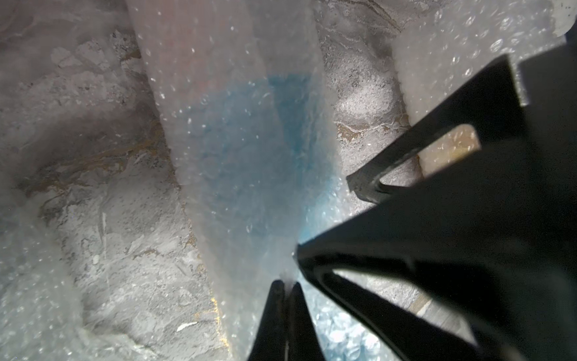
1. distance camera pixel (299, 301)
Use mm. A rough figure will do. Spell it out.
Eighty-two millimetres.
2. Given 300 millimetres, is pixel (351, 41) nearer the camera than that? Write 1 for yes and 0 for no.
1
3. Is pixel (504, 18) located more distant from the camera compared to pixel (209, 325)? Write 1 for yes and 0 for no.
0
